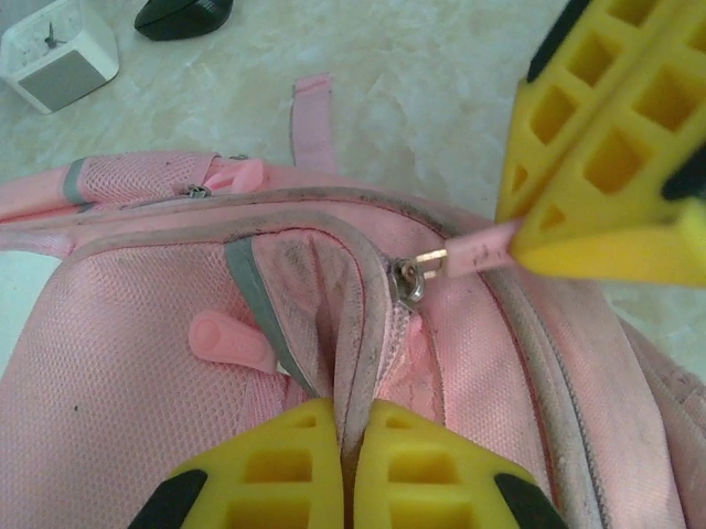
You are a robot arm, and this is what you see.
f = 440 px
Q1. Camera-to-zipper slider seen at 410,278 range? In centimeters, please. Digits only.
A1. 9.7

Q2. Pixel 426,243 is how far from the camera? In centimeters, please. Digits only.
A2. 12.4

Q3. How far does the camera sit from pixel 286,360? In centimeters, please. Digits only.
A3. 10.5

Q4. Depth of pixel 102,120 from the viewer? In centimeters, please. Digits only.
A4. 36.0

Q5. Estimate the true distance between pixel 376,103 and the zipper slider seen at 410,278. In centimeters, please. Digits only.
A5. 22.4

